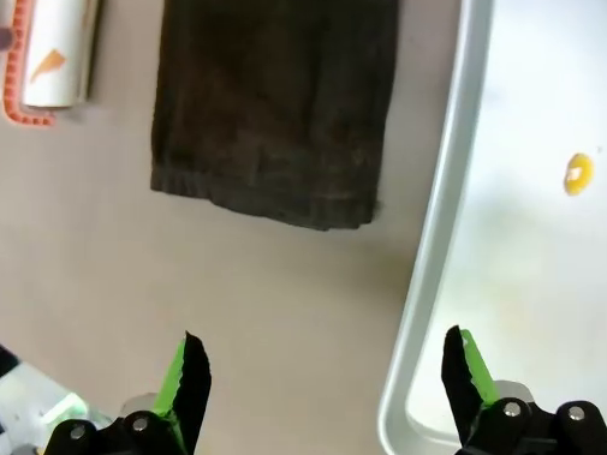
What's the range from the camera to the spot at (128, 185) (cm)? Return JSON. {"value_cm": 33.3}
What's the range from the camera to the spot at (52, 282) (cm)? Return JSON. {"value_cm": 40.0}
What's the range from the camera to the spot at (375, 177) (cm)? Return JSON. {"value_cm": 25.9}
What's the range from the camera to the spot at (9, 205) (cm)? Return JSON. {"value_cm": 40.5}
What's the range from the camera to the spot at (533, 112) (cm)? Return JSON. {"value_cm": 21.9}
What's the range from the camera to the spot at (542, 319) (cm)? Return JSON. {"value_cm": 24.1}
